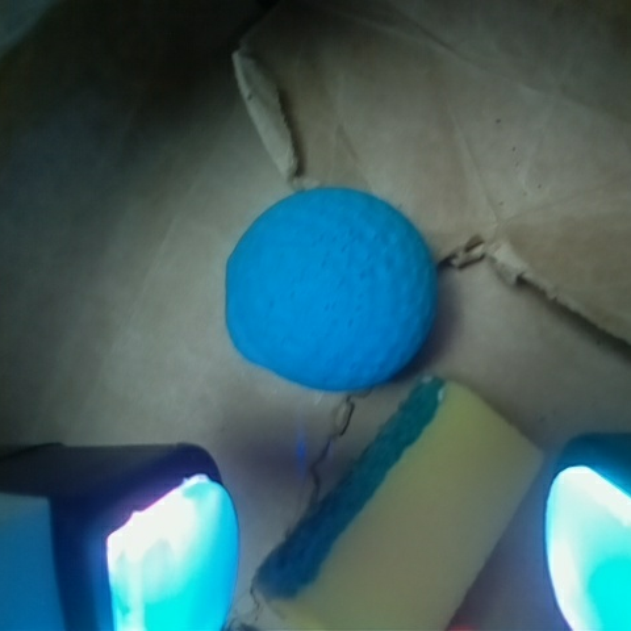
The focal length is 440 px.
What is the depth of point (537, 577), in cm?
9.8
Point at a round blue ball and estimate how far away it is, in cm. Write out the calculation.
Pixel: (333, 272)
Endpoints: (226, 289), (435, 289)
Apparent size = 435 - 226 = 209 px
True size ≈ 4.0 cm
Depth = focal length × true size / apparent size = 440 × 4.0 / 209 = 8.4 cm
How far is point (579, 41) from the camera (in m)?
0.105
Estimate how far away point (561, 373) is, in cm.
10.4
